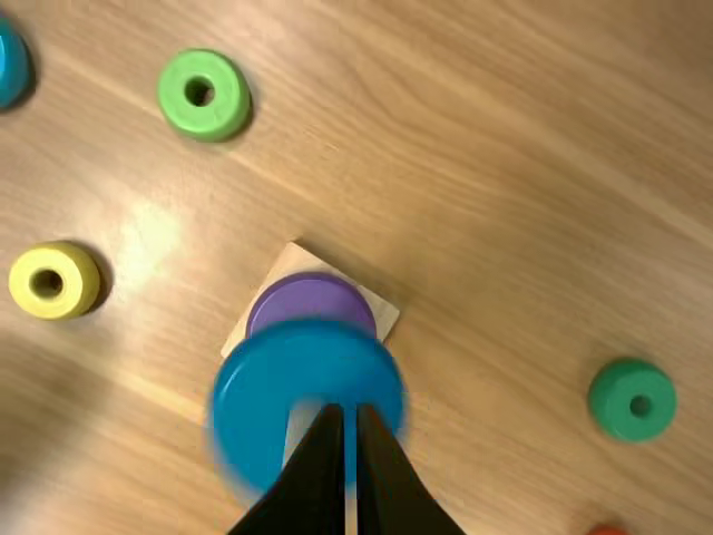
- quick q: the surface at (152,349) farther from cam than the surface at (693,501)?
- no
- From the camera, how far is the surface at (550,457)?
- 12.4 in
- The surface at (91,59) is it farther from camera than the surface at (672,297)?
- no
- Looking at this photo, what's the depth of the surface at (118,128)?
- 10.6 in
